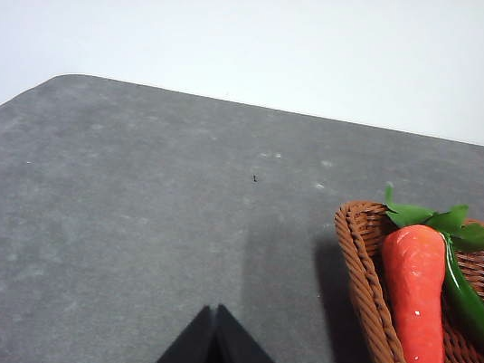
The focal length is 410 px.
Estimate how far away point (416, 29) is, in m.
0.652
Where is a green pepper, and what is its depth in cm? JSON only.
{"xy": [476, 317], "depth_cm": 28.3}
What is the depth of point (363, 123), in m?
0.735
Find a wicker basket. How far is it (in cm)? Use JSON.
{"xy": [362, 222], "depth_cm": 31.8}
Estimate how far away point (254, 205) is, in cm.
43.8
